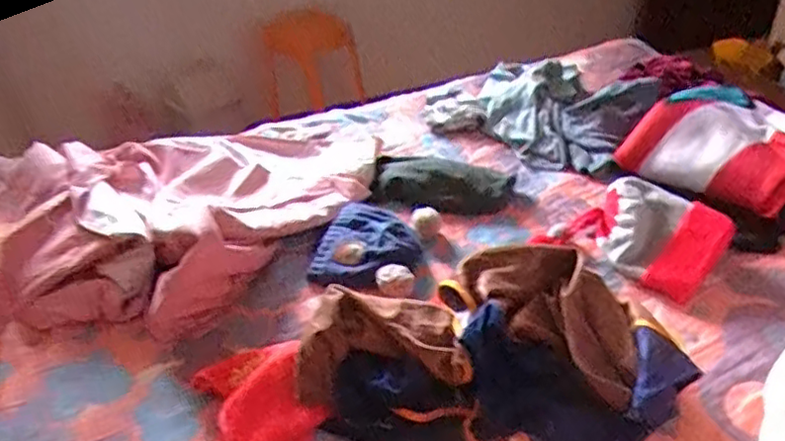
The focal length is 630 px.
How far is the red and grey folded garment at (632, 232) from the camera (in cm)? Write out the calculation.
Opposite edges: (553, 225), (700, 286)
True span ≈ 22.0 cm
Span in pixels = √((700 - 553)² + (286 - 225)²) = 159 px
Depth = focal length · true span / span in pixels = 630 · 22.0 / 159 = 87.2 cm
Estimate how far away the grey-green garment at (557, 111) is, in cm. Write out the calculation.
Opposite edges: (427, 97), (628, 133)
True span ≈ 38.9 cm
Span in pixels = √((628 - 427)² + (133 - 97)²) = 204 px
Depth = focal length · true span / span in pixels = 630 · 38.9 / 204 = 120.1 cm
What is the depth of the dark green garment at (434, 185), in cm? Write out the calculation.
Opposite edges: (374, 175), (511, 195)
True span ≈ 22.7 cm
Span in pixels = √((511 - 374)² + (195 - 175)²) = 138 px
Depth = focal length · true span / span in pixels = 630 · 22.7 / 138 = 103.6 cm
